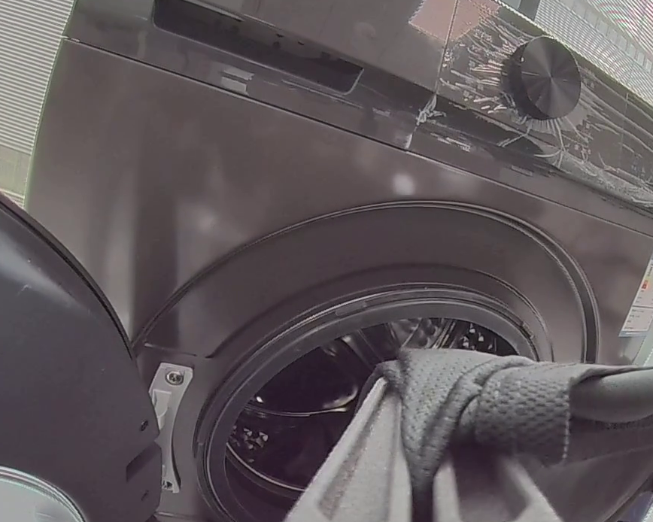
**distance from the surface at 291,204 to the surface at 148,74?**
108 millimetres

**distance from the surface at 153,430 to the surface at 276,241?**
134 millimetres

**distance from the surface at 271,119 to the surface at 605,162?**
259 millimetres

